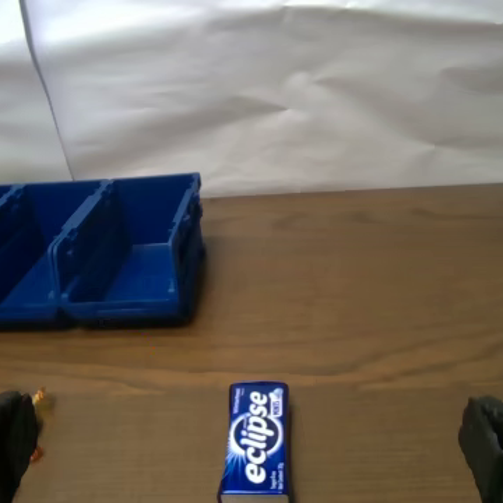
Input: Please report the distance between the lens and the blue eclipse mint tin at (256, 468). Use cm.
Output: 23.9
